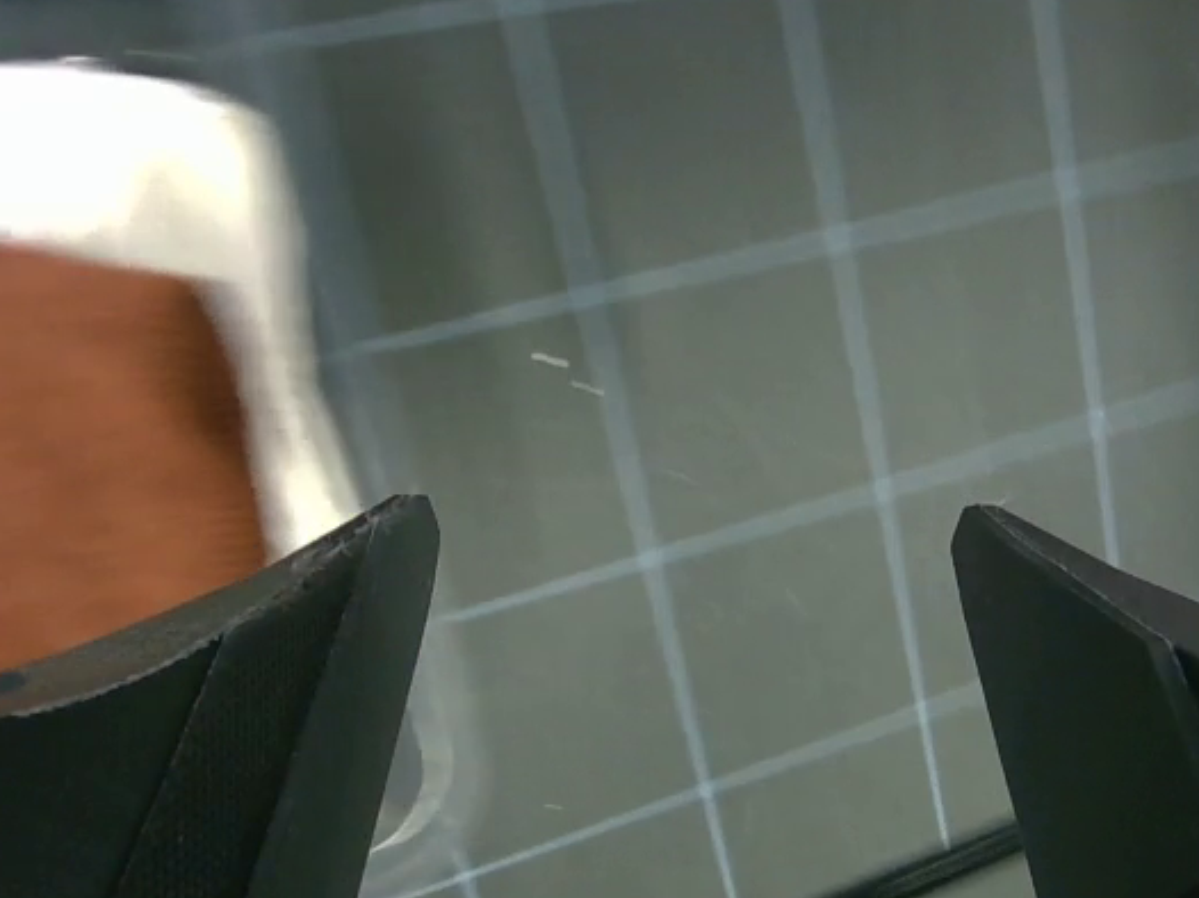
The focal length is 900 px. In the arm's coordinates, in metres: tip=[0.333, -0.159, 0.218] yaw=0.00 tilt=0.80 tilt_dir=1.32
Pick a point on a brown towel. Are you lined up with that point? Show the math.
Brown towel: at (117, 477)
Going straight down, the gripper lands at: (570, 400)
Error right in the picture ≈ -0.137 m
Error up in the picture ≈ -0.014 m
Picture right, in the arm's axes = (cos(yaw), sin(yaw)) = (cos(0.00), sin(0.00)) = (1.000, 0.000)
Picture up, in the arm's axes = (-sin(yaw), cos(yaw)) = (0.000, 1.000)
Move = error right × picture right + error up × picture up = -0.137 × (1.000, 0.000) + (-0.014) × (0.000, 1.000) = (-0.137, -0.014) m
Goal = tip + move = (0.333, -0.159) + (-0.137, -0.014) = (0.196, -0.173) m
Length of the move = √((-0.137)² + (-0.014)²) = 0.138 m
Lined up (within 0.02 m)? 0.138 ≥ 0.02, so no
